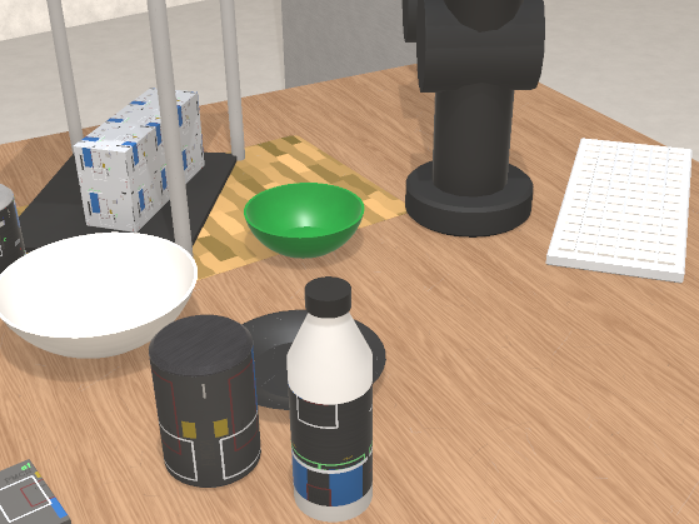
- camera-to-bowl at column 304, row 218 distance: 107.7 cm
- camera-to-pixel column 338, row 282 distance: 64.3 cm
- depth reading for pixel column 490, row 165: 104.8 cm
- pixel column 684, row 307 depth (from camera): 93.7 cm
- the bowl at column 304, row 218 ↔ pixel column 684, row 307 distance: 39.6 cm
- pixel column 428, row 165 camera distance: 113.1 cm
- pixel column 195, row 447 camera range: 70.6 cm
